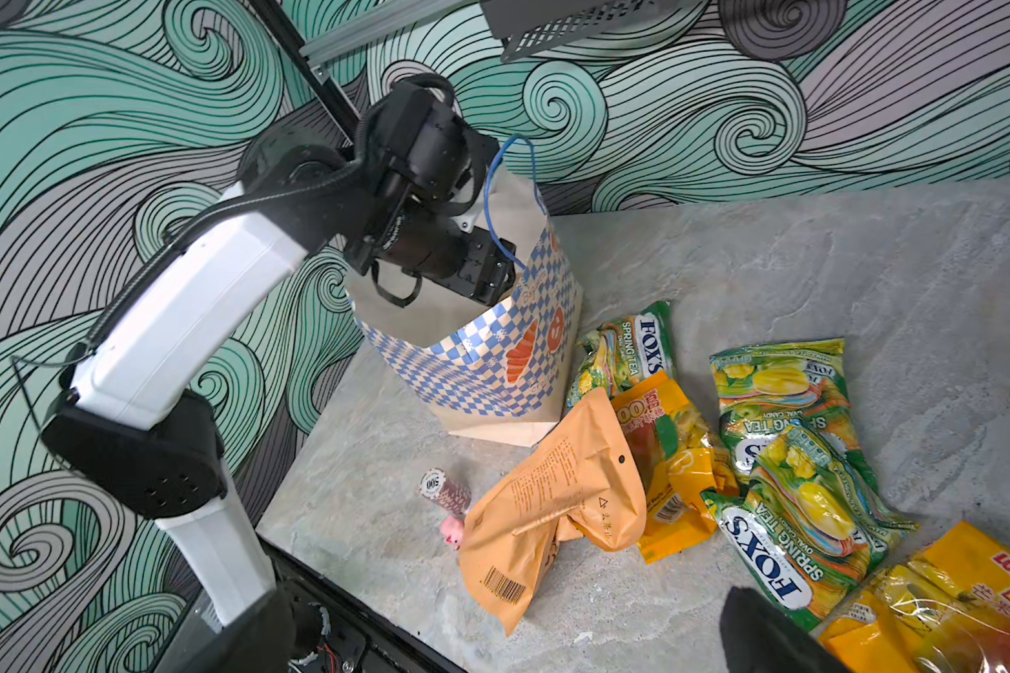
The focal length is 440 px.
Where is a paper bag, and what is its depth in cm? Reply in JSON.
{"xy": [481, 363], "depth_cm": 45.6}
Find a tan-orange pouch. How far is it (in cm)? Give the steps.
Position in the image: (575, 487)
Opposite edges: (471, 595), (629, 452)
Apparent span = √((629 - 471)² + (595 - 452)²) = 213 px
Physical span ≈ 23.4 cm
Depth = focal length · physical span / apparent span = 440 · 23.4 / 213 = 48.3 cm
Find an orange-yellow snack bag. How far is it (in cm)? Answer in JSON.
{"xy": [679, 452], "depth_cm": 46.2}
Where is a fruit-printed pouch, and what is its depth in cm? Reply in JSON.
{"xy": [972, 640], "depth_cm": 31.4}
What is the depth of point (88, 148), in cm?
60.2
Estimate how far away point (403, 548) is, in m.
0.627
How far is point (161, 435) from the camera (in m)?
0.334
